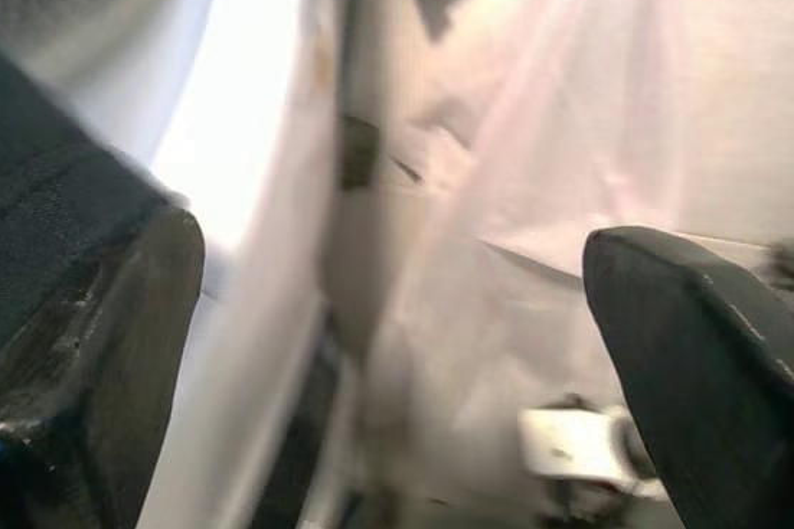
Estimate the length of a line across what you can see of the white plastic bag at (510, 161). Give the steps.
Actual size ≈ 20.4 cm
Edge pixels: (413, 146), (679, 189)
Apparent size = √((679 - 413)² + (189 - 146)²) = 269 px
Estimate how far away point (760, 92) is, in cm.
39.5
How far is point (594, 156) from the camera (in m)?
0.429
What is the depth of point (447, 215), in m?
0.495
